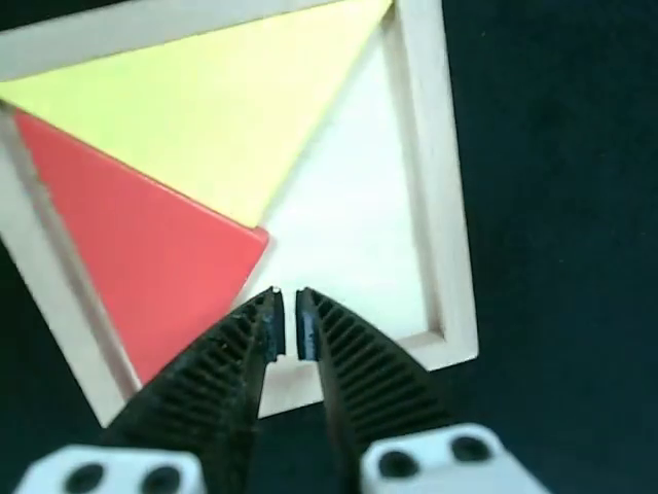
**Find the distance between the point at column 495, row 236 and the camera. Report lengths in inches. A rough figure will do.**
6 in

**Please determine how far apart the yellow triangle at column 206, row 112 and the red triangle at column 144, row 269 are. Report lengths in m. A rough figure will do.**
0.05 m

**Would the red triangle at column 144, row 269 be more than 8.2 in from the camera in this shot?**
nope

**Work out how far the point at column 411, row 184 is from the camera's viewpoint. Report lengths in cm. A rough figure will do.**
14 cm

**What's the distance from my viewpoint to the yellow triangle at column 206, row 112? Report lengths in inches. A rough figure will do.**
5 in

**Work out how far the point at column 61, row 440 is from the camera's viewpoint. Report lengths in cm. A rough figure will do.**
15 cm

